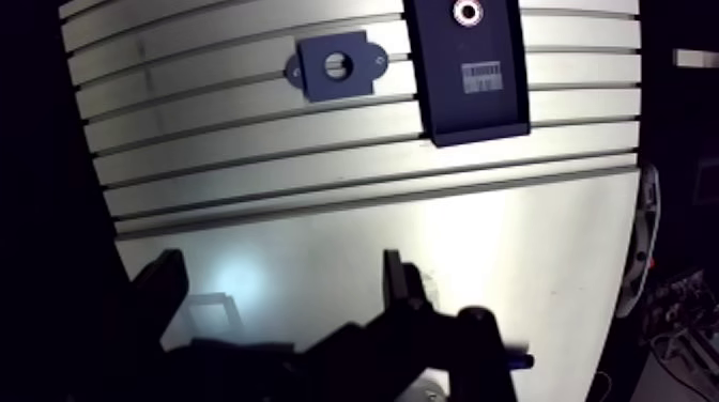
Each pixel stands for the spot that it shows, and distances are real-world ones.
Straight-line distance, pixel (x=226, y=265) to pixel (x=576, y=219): 51 centimetres.
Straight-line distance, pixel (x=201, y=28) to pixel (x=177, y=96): 9 centimetres.
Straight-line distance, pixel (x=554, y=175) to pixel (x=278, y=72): 39 centimetres.
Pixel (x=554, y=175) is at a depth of 52 centimetres.
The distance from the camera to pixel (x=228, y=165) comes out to 51 centimetres.
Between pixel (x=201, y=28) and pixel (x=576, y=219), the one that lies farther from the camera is pixel (x=576, y=219).
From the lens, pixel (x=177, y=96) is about 47 centimetres away.
